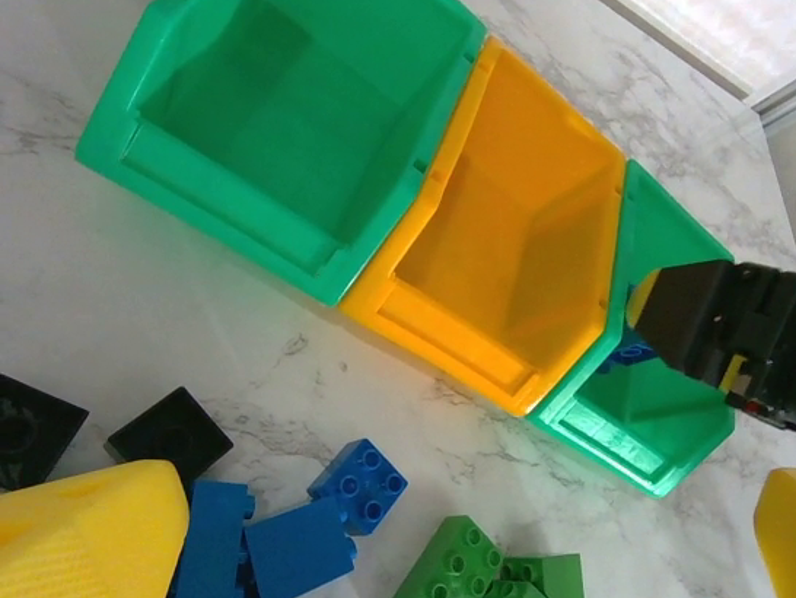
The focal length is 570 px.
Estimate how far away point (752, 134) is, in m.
0.754
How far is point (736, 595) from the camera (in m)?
0.427
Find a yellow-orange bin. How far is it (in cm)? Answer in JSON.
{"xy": [490, 276], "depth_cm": 37.1}
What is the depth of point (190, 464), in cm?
21.8
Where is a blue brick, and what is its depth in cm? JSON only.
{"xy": [206, 592], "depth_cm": 19.9}
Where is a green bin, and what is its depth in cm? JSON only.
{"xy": [277, 104], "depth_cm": 31.6}
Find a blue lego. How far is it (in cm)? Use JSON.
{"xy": [360, 479], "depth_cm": 25.9}
